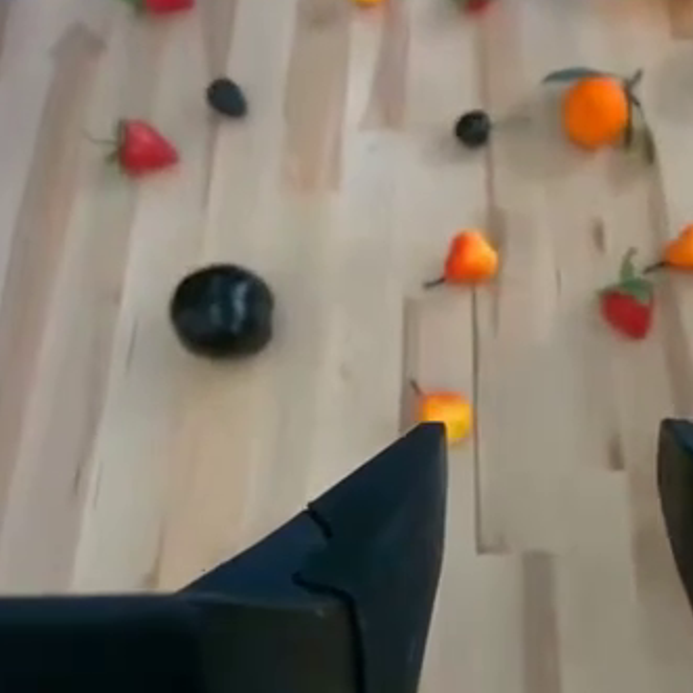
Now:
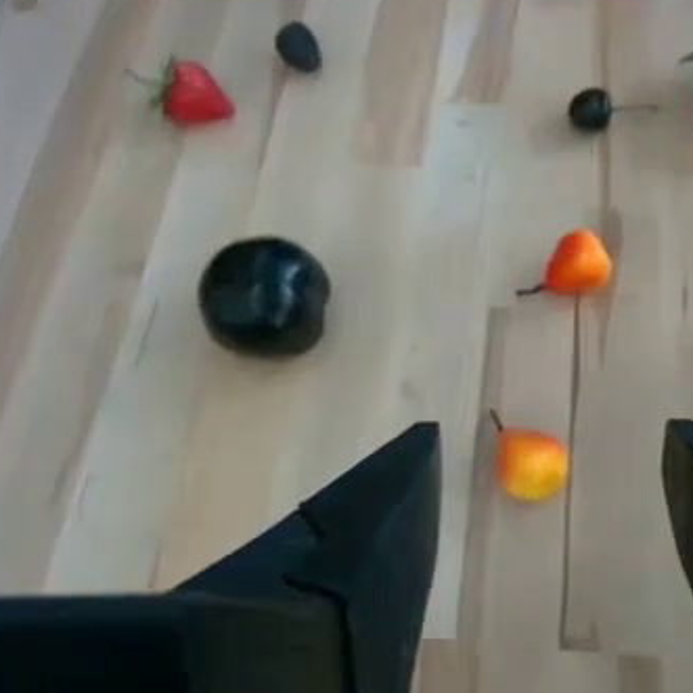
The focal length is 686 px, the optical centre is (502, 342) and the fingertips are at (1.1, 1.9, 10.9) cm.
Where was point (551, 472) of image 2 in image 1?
[460, 422]
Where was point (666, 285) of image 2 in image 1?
[543, 267]
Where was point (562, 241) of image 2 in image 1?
[454, 242]
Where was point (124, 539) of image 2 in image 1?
[134, 521]
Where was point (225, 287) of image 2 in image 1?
[190, 308]
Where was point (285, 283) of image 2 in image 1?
[237, 300]
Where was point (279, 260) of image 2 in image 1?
[230, 283]
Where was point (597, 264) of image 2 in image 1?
[484, 258]
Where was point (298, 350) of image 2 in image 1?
[253, 350]
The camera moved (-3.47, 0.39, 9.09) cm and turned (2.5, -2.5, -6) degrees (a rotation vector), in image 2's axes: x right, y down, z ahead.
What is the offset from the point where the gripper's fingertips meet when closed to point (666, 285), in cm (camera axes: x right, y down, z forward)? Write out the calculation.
Match in image 1: (543, 267)
Lens distortion: small
Corrected for the turn = (543, 267) rotated by (-2.5, 2.5, 6) degrees = (579, 303)
Parallax in x = 579 − 666 = -87 px
Pixels from centre = 579 − 502 = 77 px
Depth = (focal length × move right − pixels from centre × move ahead) ÷ parallax = (686 × (-3.47) − 77 × 9.09) ÷ (-87) = (-2380.42 − 699.93) ÷ (-87) = -3080.35 ÷ (-87) = 35.4 cm
Right of the camera = (x − centre x) × depth ÷ focal length = (666 − 502) × 35.4 ÷ 686 = 8.5 cm
Down from the camera = (y − centre y) × depth ÷ focal length = (285 − 342) × 35.4 ÷ 686 = -2.9 cm
From the fingertips = (right, down, depth) − fingertips = (8.5, -2.9, 35.4) − (1.1, 1.9, 10.9) = (7.4, -4.8, 24.5) cm
Between the fingers? no
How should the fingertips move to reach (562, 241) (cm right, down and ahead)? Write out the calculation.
Match in image 1: (454, 242)
Lens distortion: small
Corrected for the turn = (454, 242) rotated by (-2.5, 2.5, 6) degrees = (493, 270)
Parallax in x = 493 − 562 = -69 px
Pixels from centre = 493 − 502 = -9 px
Depth = (focal length × move right − pixels from centre × move ahead) ÷ parallax = (686 × (-3.47) − (-9) × 9.09) ÷ (-69) = (-2380.42 − (-81.81)) ÷ (-69) = -2298.61 ÷ (-69) = 33.3 cm
Right of the camera = (x − centre x) × depth ÷ focal length = (562 − 502) × 33.3 ÷ 686 = 2.9 cm
Down from the camera = (y − centre y) × depth ÷ focal length = (241 − 342) × 33.3 ÷ 686 = -4.9 cm
From the fingertips = (right, down, depth) − fingertips = (2.9, -4.9, 33.3) − (1.1, 1.9, 10.9) = (1.8, -6.8, 22.4) cm
Between the fingers? no
